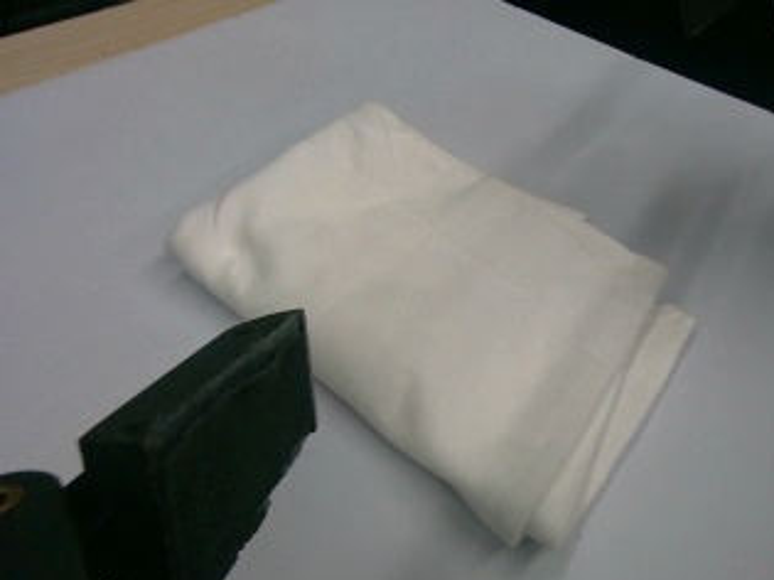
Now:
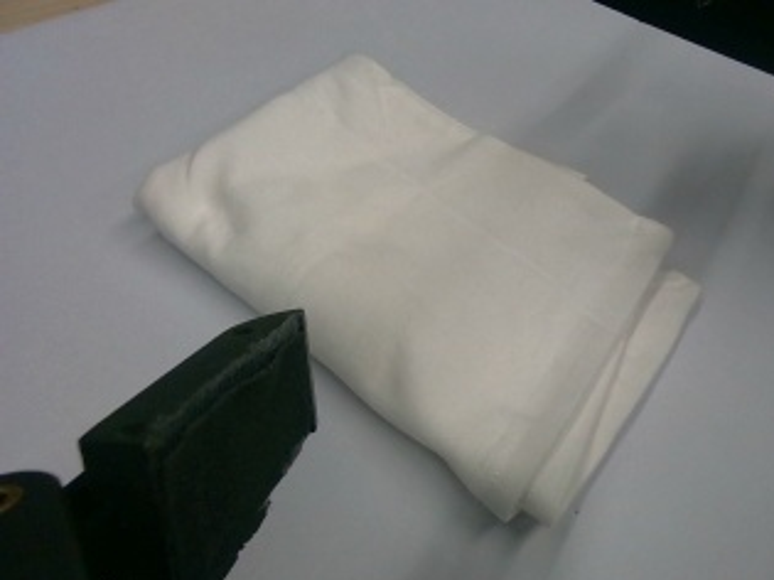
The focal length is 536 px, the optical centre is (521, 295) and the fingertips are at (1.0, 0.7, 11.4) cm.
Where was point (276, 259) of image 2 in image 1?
[297, 299]
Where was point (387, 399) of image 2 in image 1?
[401, 431]
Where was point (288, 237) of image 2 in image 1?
[309, 278]
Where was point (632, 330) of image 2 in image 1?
[630, 362]
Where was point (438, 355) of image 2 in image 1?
[449, 389]
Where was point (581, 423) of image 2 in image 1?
[582, 452]
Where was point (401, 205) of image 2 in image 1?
[413, 245]
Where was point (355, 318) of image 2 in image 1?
[371, 355]
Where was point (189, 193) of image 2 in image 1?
[217, 236]
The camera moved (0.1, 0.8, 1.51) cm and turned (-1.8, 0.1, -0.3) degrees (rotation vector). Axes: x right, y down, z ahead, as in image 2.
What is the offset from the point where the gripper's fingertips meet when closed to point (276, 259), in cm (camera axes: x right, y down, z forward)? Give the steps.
Match in image 1: (297, 299)
Lens distortion: small
Without the rotation = (297, 299) rotated by (1.8, -0.1, 0.3) degrees = (296, 281)
Disparity in y = 281 - 259 = 22 px
Pixels from centre = 281 - 295 = -14 px
Depth = (focal length * move down - pixels from centre * move ahead) / disparity = (536 * 0.8 - (-14) * 1.51) / 22 = (428.8 - (-21.14)) / 22 = 449.94 / 22 = 20.5 cm
Right of the camera = (x - centre x) * depth / focal length = (276 - 521) * 20.5 / 536 = -9.4 cm
Down from the camera = (y - centre y) * depth / focal length = (259 - 295) * 20.5 / 536 = -1.4 cm
Offset = (right, down, depth) - fingertips = (-9.4, -1.4, 20.5) - (1.0, 0.7, 11.4) = (-10.4, -2.1, 9.1) cm
Is that point where the fingertips would close? no
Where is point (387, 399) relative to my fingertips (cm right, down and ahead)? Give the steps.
Match in image 1: (401, 431)
Lens distortion: small
Without the rotation = (401, 431) rotated by (1.8, -0.1, 0.3) degrees = (400, 413)
Disparity in y = 413 - 399 = 14 px
Pixels from centre = 413 - 295 = 118 px
Depth = (focal length * move down - pixels from centre * move ahead) / disparity = (536 * 0.8 - 118 * 1.51) / 14 = (428.8 - 178.18) / 14 = 250.62 / 14 = 17.9 cm
Right of the camera = (x - centre x) * depth / focal length = (387 - 521) * 17.9 / 536 = -4.5 cm
Down from the camera = (y - centre y) * depth / focal length = (399 - 295) * 17.9 / 536 = 3.5 cm
Offset = (right, down, depth) - fingertips = (-4.5, 3.5, 17.9) - (1.0, 0.7, 11.4) = (-5.5, 2.8, 6.5) cm
Is that point where the fingertips would close? no
